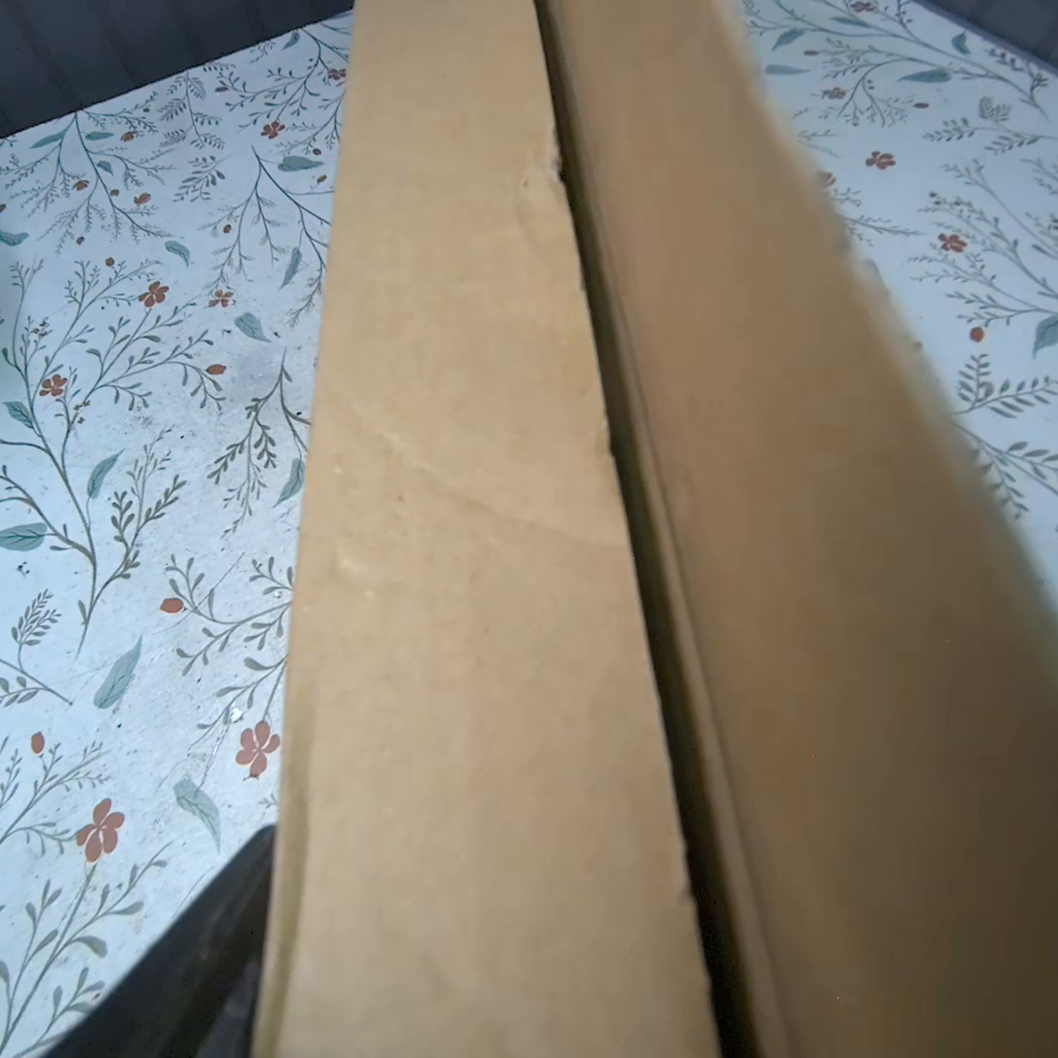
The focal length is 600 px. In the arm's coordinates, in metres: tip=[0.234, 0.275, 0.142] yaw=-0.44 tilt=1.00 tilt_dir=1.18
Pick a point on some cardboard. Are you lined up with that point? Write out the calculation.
Cardboard: at (446, 584)
Spot straight below the gripper: (516, 876)
Offset right in the image ~ -0.002 m
Offset up in the image ~ 0.029 m
Image right, in the arm's axes = (cos(yaw), sin(yaw)) = (cos(-0.44), sin(-0.44)) = (0.905, -0.426)
Image up, in the arm's axes = (-sin(yaw), cos(yaw)) = (0.426, 0.905)
Move = offset right * image right + offset up * image up = -0.002 * (0.905, -0.426) + 0.029 * (0.426, 0.905) = (0.011, 0.027) m
Target = tip + move = (0.234, 0.275) + (0.011, 0.027) = (0.245, 0.302) m
Length of the move = sqrt(0.011**2 + 0.027**2) = 0.029 m
Lined up (within 0.02 m)? 0.029 >= 0.02, so no
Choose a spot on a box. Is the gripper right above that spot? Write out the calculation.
Box: at (499, 595)
Spot straight below the gripper: (516, 876)
Offset right in the image ~ 0.004 m
Offset up in the image ~ 0.027 m
Image right, in the arm's axes = (cos(yaw), sin(yaw)) = (cos(-0.44), sin(-0.44)) = (0.905, -0.426)
Image up, in the arm's axes = (-sin(yaw), cos(yaw)) = (0.426, 0.905)
Move = offset right * image right + offset up * image up = 0.004 * (0.905, -0.426) + 0.027 * (0.426, 0.905) = (0.015, 0.023) m
Target = tip + move = (0.234, 0.275) + (0.015, 0.023) = (0.249, 0.298) m
Length of the move = sqrt(0.015**2 + 0.023**2) = 0.027 m
Lined up (within 0.02 m)? 0.027 >= 0.02, so no
